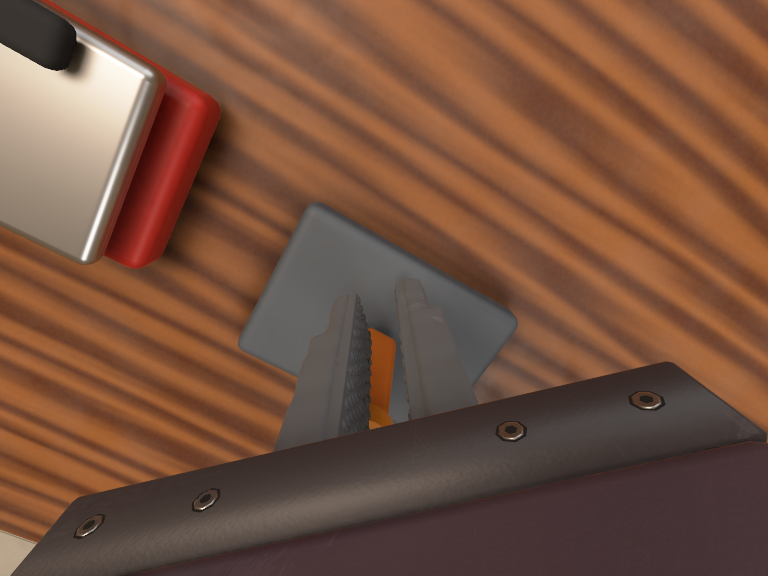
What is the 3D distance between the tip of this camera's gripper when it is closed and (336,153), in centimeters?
10.0

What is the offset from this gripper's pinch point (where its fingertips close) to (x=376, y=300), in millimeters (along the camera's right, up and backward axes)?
(-4, 3, -53)

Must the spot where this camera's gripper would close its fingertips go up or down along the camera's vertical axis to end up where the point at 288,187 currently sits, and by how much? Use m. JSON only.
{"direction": "up", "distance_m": 0.067}

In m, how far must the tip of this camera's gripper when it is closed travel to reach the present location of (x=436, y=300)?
0.061

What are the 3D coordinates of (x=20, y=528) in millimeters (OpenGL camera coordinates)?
(-277, -184, -322)

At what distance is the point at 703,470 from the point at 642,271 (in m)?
0.241

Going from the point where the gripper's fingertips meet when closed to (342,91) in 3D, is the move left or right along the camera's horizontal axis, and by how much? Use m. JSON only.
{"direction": "left", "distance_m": 0.021}

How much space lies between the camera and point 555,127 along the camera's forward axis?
0.751 ft

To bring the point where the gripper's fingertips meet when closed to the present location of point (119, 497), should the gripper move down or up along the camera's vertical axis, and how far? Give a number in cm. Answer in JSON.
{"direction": "down", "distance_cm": 2.7}

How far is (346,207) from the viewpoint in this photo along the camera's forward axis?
24.2 centimetres

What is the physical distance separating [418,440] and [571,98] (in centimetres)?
22.1

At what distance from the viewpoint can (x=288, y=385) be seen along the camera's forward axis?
0.924 ft

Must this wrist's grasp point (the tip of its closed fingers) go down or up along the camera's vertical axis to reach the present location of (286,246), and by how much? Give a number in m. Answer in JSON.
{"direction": "up", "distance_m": 0.033}

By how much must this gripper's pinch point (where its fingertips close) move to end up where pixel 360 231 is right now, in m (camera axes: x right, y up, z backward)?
(-0.012, 0.041, -0.042)

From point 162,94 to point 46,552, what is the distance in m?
0.179

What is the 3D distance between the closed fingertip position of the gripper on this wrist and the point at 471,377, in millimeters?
99

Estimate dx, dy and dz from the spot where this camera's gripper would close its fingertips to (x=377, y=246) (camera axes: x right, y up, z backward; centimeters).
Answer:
(-0.3, 3.3, -4.3)

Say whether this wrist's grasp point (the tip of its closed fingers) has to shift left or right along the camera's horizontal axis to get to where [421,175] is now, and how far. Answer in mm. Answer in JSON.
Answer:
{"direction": "right", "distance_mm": 22}

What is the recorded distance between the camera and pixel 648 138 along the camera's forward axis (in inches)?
9.10

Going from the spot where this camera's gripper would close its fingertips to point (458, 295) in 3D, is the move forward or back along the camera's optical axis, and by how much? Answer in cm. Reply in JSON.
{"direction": "forward", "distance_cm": 5.3}
